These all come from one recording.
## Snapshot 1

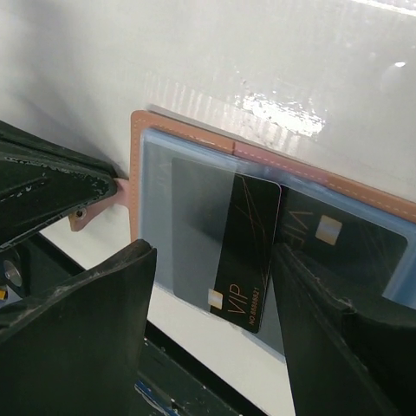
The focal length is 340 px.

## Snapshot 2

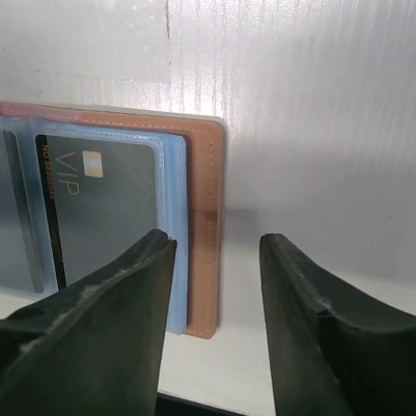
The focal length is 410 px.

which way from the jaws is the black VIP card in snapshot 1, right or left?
Right.
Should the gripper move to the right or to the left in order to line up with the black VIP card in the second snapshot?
Left.
